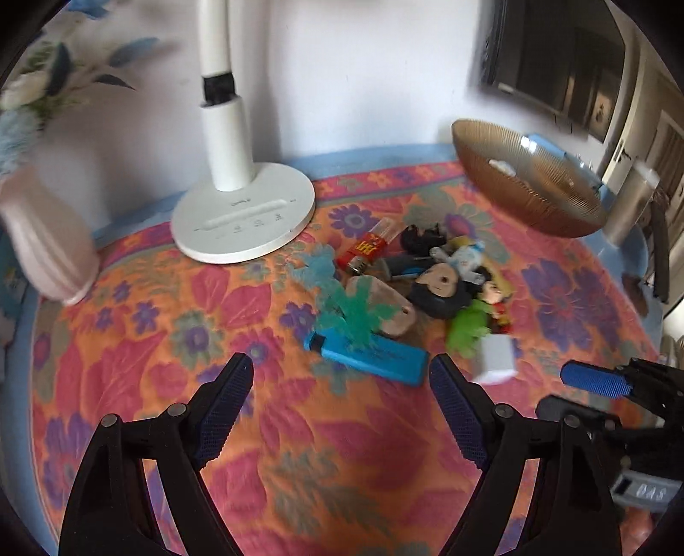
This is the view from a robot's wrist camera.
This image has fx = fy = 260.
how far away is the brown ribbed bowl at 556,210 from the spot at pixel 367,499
~29.9cm
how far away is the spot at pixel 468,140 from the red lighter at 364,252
~29.7cm
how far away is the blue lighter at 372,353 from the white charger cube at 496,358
~8.5cm
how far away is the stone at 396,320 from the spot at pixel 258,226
~14.5cm
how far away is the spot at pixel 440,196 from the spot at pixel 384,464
~29.1cm
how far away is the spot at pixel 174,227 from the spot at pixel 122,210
~16.4cm
